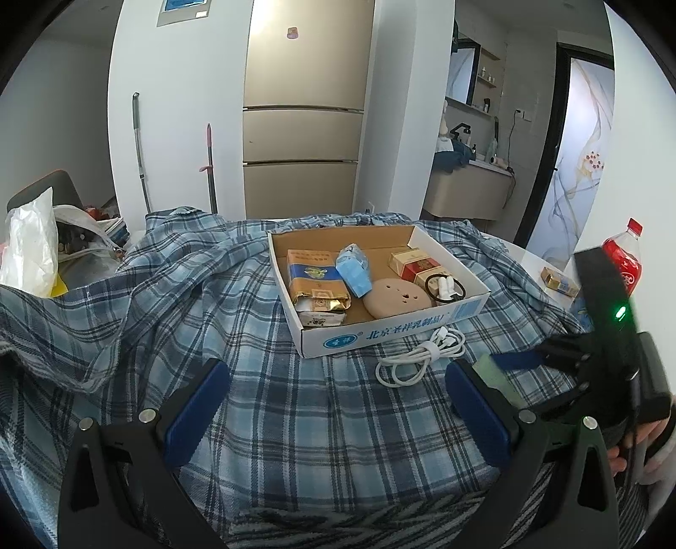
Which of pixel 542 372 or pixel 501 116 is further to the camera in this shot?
pixel 501 116

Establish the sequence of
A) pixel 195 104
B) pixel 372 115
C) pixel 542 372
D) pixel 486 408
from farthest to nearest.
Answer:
pixel 372 115, pixel 195 104, pixel 542 372, pixel 486 408

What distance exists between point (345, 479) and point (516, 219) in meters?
2.268

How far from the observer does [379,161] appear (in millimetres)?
1423

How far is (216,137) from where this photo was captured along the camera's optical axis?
4.034 feet

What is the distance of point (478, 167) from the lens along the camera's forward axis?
135.1 cm

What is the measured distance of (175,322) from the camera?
232 millimetres

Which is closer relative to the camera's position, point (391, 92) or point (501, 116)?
point (391, 92)

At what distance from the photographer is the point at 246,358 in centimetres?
22.4

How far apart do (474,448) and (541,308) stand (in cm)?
25.5

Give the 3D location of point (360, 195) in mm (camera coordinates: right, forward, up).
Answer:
(156, 1754, 631)

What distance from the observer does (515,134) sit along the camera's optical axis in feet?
4.900

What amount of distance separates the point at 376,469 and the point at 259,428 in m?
0.094

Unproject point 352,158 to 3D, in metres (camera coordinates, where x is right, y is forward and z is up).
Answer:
(0.067, 1.107, 0.584)

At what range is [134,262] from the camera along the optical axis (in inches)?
10.22

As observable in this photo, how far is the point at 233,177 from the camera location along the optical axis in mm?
1423

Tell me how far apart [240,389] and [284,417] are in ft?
0.153

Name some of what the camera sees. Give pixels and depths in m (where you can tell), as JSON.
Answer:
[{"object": "shallow cardboard box", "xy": [380, 333], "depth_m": 0.242}, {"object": "green cloth", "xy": [498, 381], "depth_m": 0.195}, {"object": "red soda bottle", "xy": [625, 262]}, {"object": "coiled white cable", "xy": [422, 354]}, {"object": "plaid sheet", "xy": [253, 295], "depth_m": 0.293}, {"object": "blue tissue pack", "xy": [352, 270], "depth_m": 0.274}]
